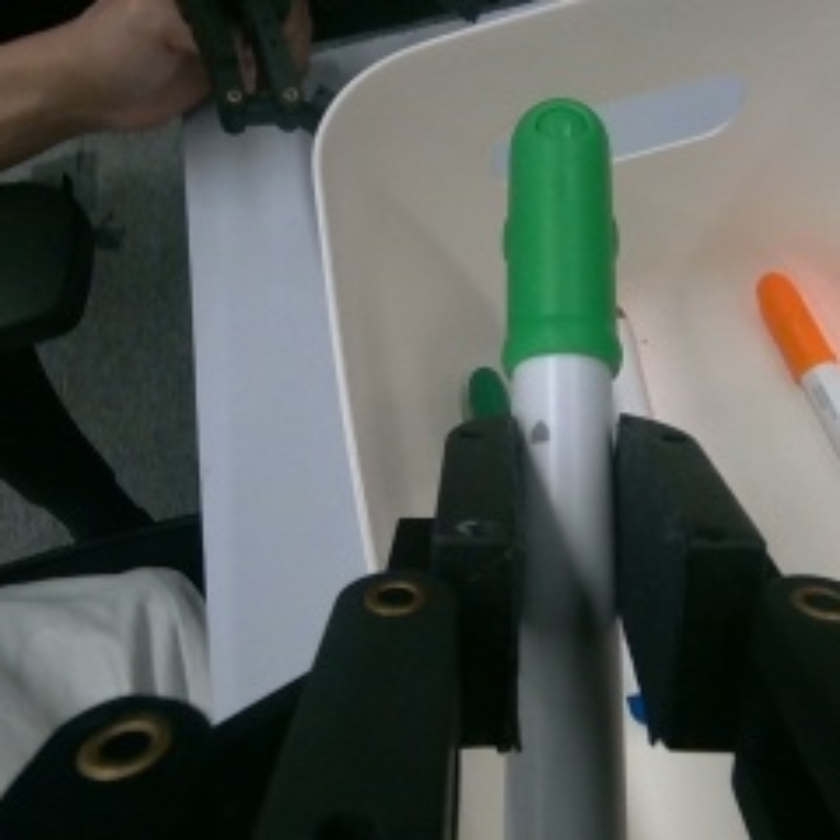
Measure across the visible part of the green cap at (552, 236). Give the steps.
True size ≈ 1.7 cm
Opposite edges: (505, 236), (614, 236)
Size in pixels = 614 - 505 = 109 px
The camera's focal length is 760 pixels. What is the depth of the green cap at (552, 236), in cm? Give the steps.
Depth = focal length × true size / size in pixels = 760 × 1.7 / 109 = 11.9 cm
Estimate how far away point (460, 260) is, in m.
0.277
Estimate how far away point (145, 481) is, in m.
1.089
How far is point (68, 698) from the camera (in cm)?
36.8
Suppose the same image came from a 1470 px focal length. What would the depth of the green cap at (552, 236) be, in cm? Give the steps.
Depth = focal length × true size / size in pixels = 1470 × 1.7 / 109 = 22.9 cm
